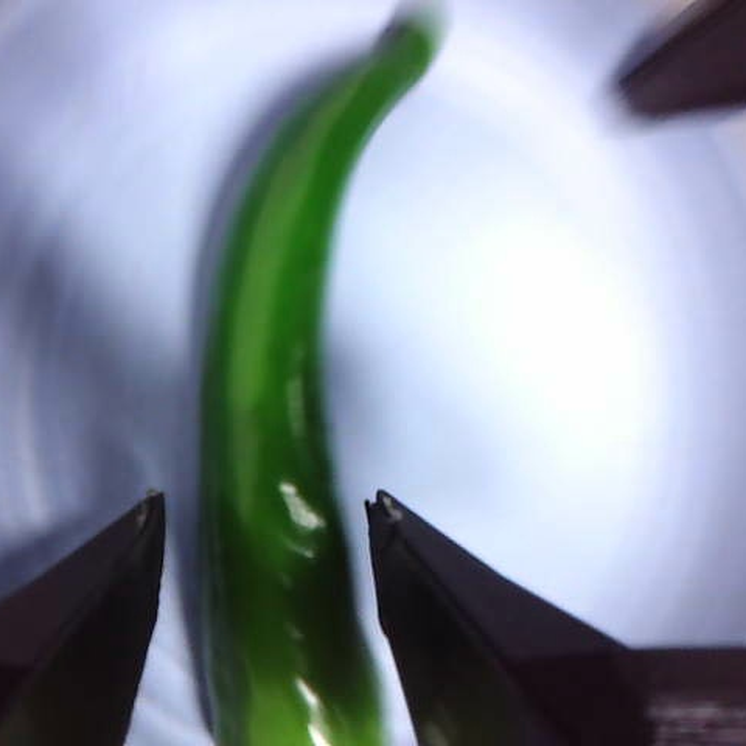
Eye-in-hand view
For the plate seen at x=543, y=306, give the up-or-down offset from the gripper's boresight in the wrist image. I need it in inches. 0.8 inches up in the wrist view.
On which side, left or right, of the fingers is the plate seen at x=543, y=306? I'd say right.
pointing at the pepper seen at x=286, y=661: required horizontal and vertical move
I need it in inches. Correction is 0.1 inches to the right and 1.4 inches down.
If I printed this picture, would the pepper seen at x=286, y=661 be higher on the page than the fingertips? Nope.
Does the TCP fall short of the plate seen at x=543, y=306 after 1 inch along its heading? Yep
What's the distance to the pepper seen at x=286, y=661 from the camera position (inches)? That's 5.8 inches.
